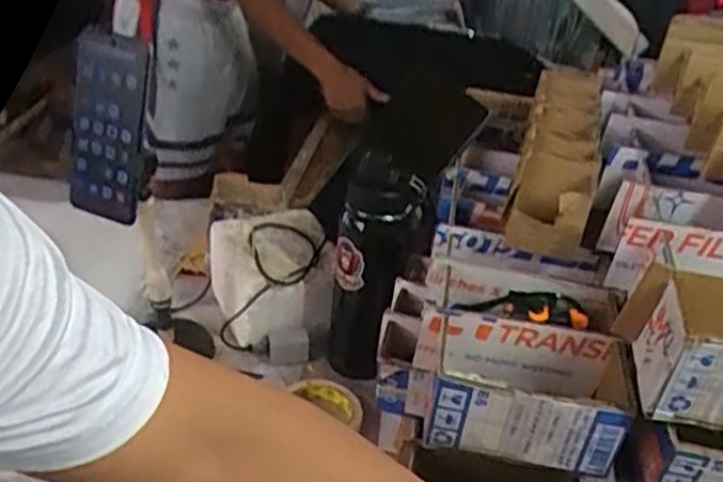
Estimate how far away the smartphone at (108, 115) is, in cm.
66.9
